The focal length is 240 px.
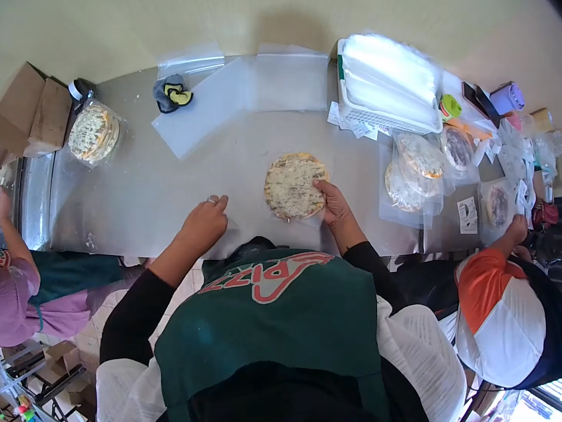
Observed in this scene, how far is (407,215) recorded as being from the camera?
0.58 meters

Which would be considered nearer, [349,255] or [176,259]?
[176,259]

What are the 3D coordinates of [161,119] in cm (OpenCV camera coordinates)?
(-32.4, -25.9, 55.2)

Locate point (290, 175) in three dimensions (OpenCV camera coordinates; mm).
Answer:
(21, -79, 520)

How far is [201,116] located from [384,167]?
505 mm

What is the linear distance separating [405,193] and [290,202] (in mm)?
321

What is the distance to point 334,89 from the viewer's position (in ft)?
1.94

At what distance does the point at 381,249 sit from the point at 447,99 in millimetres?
480

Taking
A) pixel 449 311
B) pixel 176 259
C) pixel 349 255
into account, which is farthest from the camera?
pixel 449 311

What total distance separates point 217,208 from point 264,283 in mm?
210

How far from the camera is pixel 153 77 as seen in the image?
56.2 cm

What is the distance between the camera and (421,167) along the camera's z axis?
529mm

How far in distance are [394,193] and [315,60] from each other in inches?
17.47

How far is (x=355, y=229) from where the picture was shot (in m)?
0.47

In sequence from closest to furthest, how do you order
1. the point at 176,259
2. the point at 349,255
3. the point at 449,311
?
the point at 176,259 < the point at 349,255 < the point at 449,311

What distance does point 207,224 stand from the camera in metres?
0.38

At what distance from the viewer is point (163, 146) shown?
56.0 cm

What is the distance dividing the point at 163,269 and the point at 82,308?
556 mm

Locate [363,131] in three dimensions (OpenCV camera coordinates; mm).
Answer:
(232, -220, 597)

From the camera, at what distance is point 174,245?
0.36m

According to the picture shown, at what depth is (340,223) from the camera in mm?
485

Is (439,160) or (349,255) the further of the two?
(439,160)
